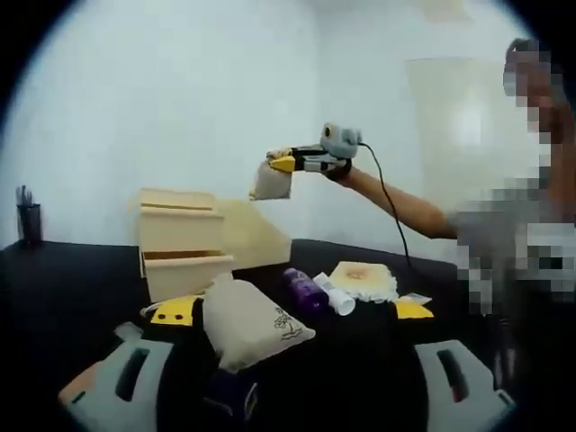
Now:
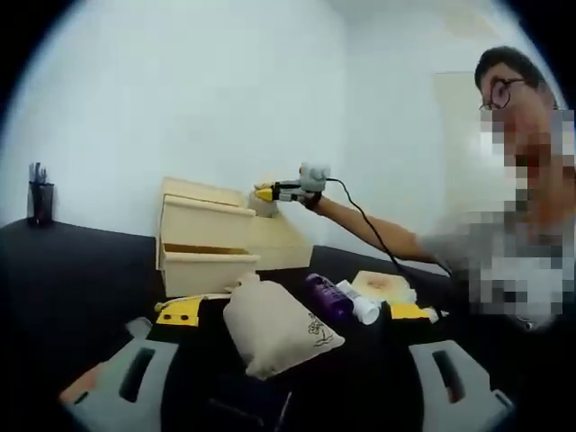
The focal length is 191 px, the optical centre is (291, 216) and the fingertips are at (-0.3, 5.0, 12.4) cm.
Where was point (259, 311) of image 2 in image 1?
[230, 309]
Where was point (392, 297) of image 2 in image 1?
[372, 287]
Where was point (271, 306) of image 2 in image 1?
[241, 303]
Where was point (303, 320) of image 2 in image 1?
[271, 315]
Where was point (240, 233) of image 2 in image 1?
[215, 235]
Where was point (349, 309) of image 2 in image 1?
[325, 301]
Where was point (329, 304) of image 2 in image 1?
[303, 298]
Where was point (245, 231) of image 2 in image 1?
[220, 233]
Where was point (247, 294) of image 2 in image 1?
[218, 294]
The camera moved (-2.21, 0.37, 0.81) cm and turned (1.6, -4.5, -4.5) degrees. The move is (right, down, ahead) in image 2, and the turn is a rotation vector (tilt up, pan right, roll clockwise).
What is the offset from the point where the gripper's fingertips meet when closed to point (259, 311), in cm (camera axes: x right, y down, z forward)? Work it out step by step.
In image 1: (230, 309)
Lens distortion: too large to triangulate
Estimated depth ≈ 13.3 cm
Right of the camera ≈ -2.5 cm
Down from the camera ≈ 7.3 cm
Offset = (right, down, depth) - fingertips = (-2.5, 7.3, 13.3) - (-0.3, 5.0, 12.4) = (-2.2, 2.3, 0.9) cm
Would closing now pinch that exact spot? no
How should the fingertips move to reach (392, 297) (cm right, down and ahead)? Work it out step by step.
In image 1: (372, 287)
Lens distortion: too large to triangulate
Estimated depth ≈ 25.9 cm
Right of the camera ≈ 16.4 cm
Down from the camera ≈ 13.1 cm
Offset = (right, down, depth) - fingertips = (16.4, 13.1, 25.9) - (-0.3, 5.0, 12.4) = (16.7, 8.1, 13.5) cm
Would closing now pinch that exact spot? no
